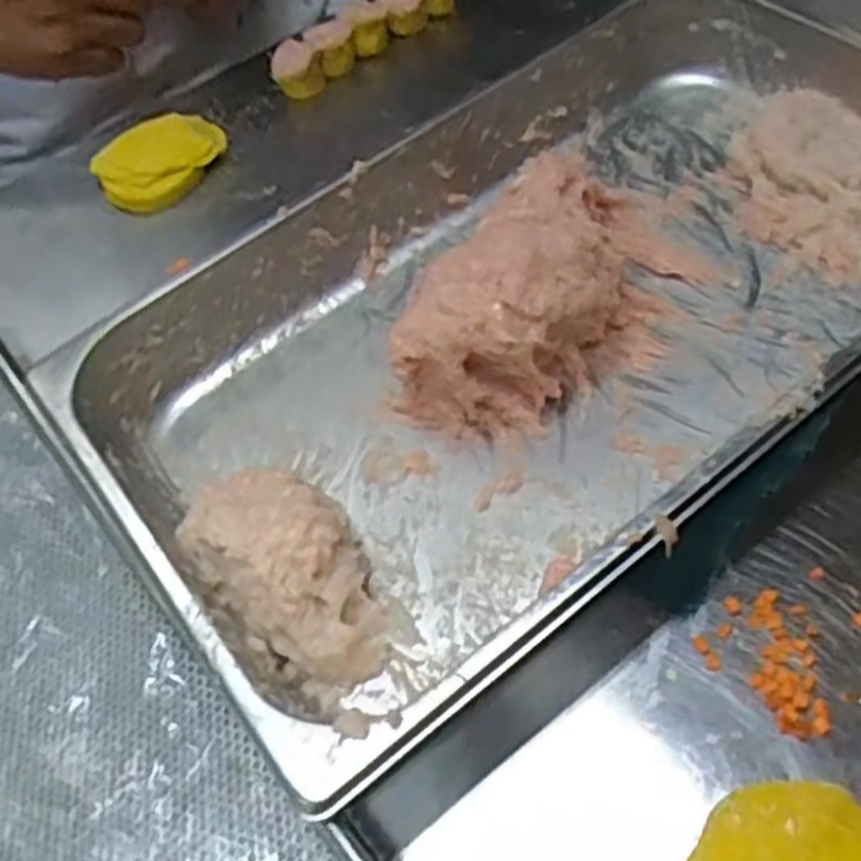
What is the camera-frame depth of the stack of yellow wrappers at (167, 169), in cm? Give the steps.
Edges: (106, 200), (214, 123)
Physical span across the line of sight ≈ 10.1 cm
Span in pixels = √((214 - 106)² + (200 - 123)²) = 133 px
Focal length ≈ 930 px
Depth = focal length × physical span / span in pixels = 930 × 10.1 / 133 = 70.6 cm
